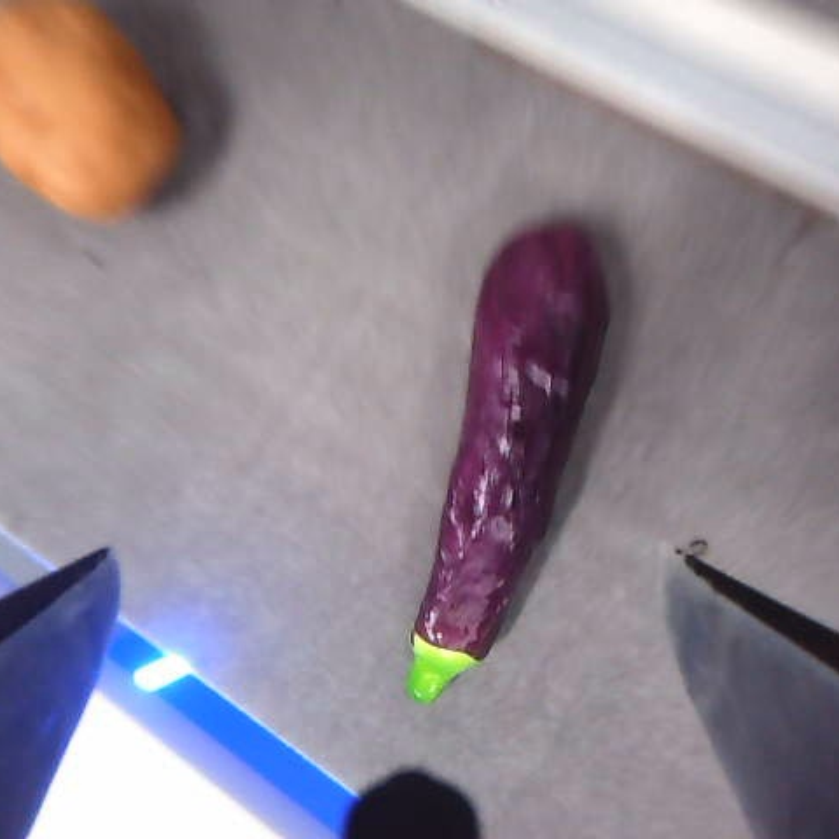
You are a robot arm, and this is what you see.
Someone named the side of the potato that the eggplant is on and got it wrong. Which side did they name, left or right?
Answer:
Left.
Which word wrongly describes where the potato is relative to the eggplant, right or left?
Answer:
Right.
